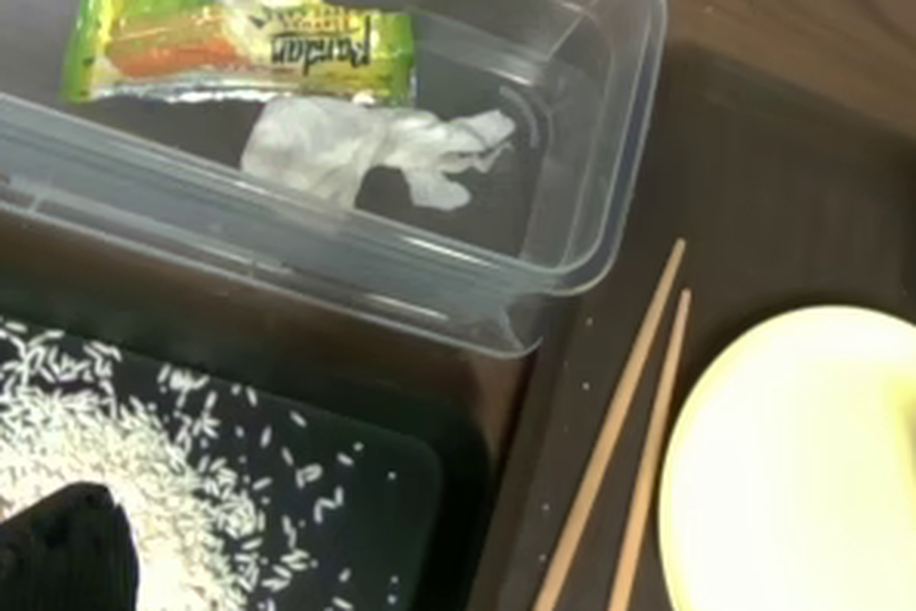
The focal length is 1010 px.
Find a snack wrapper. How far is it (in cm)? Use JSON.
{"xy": [223, 38], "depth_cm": 40.9}
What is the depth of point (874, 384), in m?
0.456
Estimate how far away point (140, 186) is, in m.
0.356
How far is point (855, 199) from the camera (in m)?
0.491
